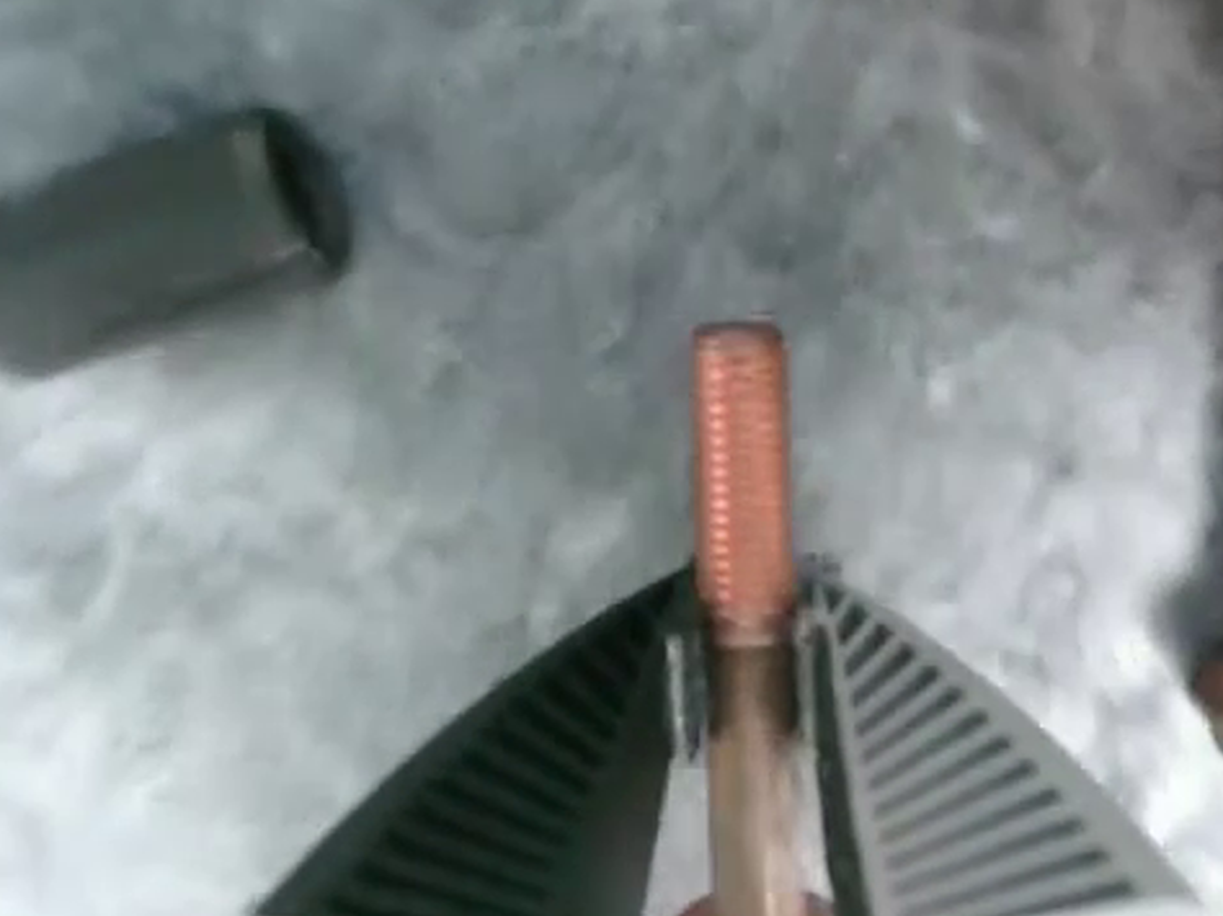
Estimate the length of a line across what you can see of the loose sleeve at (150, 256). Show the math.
Physical span ≈ 1.7 cm
Opposite edges: (113, 148), (175, 329)
Span in pixels = √((175 - 113)² + (329 - 148)²) = 191 px
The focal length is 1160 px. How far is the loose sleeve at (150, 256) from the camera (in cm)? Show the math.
Distance = focal length × physical span / span in pixels = 1160 × 1.7 / 191 = 10.3 cm
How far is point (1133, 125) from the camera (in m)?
0.117
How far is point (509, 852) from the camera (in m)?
0.093
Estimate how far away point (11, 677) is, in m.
0.131
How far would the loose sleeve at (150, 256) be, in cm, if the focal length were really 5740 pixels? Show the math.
Distance = focal length × physical span / span in pixels = 5740 × 1.7 / 191 = 51.1 cm
